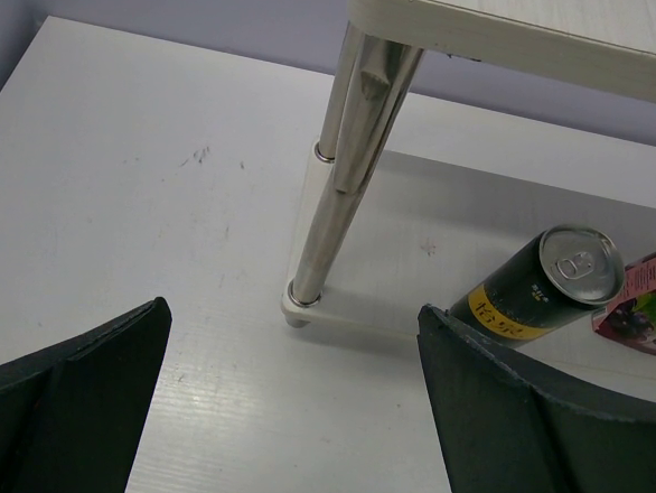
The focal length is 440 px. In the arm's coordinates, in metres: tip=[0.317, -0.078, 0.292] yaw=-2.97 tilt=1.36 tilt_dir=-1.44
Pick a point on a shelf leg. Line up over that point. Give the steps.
Shelf leg: pixel (386, 63)
Going straight down, the gripper lands at: (253, 420)
Gap right in the image ≈ 0.027 m
Gap up in the image ≈ 0.084 m
Image right, in the arm's axes = (cos(yaw), sin(yaw)) = (cos(-2.97), sin(-2.97)) = (-0.985, -0.171)
Image up, in the arm's axes = (-sin(yaw), cos(yaw)) = (0.171, -0.985)
Move = gap right * image right + gap up * image up = 0.027 * (-0.985, -0.171) + 0.084 * (0.171, -0.985) = (-0.012, -0.087) m
Goal = tip + move = (0.317, -0.078) + (-0.012, -0.087) = (0.305, -0.165) m
Distance to move = sqrt((-0.012)^2 + (-0.087)^2) = 0.088 m
Lined up before moving (within 0.02 m)? 0.088 >= 0.02, so no
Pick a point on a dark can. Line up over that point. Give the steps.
Dark can: pixel (569, 270)
Going straight down, the gripper lands at: (253, 420)
Gap right in the image ≈ 0.172 m
Gap up in the image ≈ 0.063 m
Image right, in the arm's axes = (cos(yaw), sin(yaw)) = (cos(-2.97), sin(-2.97)) = (-0.985, -0.171)
Image up, in the arm's axes = (-sin(yaw), cos(yaw)) = (0.171, -0.985)
Move = gap right * image right + gap up * image up = 0.172 * (-0.985, -0.171) + 0.063 * (0.171, -0.985) = (-0.159, -0.091) m
Goal = tip + move = (0.317, -0.078) + (-0.159, -0.091) = (0.158, -0.169) m
Distance to move = sqrt((-0.159)^2 + (-0.091)^2) = 0.183 m
Lined up before moving (within 0.02 m)? 0.183 >= 0.02, so no
